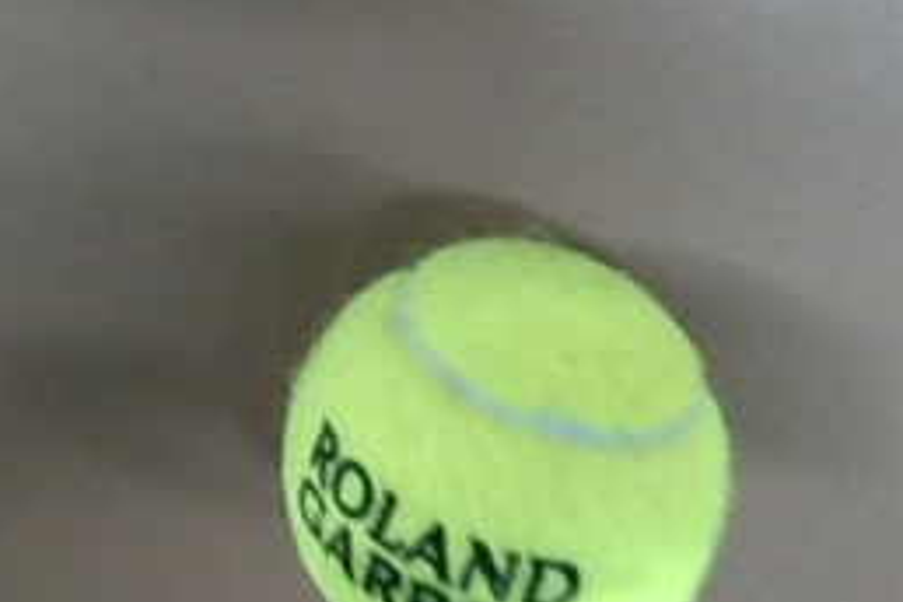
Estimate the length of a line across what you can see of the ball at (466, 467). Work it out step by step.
True size ≈ 6.5 cm
Edges: (281, 467), (729, 467)
Size in pixels = 729 − 281 = 448 px
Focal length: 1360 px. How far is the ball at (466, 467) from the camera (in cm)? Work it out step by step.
Depth = focal length × true size ÷ size in pixels = 1360 × 6.5 ÷ 448 = 19.7 cm
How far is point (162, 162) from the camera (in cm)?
23.4
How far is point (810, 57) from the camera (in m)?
0.226
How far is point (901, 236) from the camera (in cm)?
23.2
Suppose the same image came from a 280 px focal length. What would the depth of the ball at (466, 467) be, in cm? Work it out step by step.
Depth = focal length × true size ÷ size in pixels = 280 × 6.5 ÷ 448 = 4.1 cm
